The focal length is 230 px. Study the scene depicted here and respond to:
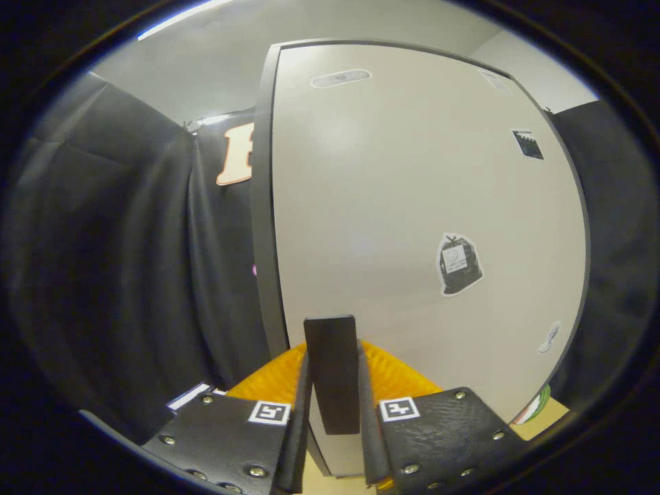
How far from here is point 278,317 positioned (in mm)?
180

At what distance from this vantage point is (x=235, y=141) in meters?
0.813

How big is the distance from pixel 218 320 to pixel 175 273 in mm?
254

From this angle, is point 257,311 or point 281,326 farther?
point 257,311

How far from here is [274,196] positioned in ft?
0.600

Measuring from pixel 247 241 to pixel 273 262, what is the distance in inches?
24.39

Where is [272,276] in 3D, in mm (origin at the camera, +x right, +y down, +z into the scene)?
(-48, 27, 182)

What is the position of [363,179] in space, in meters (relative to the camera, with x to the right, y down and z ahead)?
(0.027, -0.065, 0.179)

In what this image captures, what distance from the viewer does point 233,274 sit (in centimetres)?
74.3

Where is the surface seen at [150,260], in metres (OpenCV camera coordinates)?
(-0.607, 0.043, 0.582)

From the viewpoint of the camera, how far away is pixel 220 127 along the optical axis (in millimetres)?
837

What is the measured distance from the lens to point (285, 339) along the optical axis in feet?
0.585

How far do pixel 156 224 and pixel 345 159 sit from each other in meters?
0.766

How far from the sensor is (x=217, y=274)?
74.6 centimetres

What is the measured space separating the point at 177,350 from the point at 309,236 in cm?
78.9

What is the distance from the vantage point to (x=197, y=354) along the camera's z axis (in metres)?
0.648

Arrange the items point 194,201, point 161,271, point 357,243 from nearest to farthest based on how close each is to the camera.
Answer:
point 357,243 < point 161,271 < point 194,201

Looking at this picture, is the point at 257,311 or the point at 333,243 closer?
the point at 333,243

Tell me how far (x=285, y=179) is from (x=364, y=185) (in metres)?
0.066

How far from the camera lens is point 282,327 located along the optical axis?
17.9 cm

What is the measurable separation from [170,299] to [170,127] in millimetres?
814

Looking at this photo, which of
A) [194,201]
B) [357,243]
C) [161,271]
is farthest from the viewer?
[194,201]
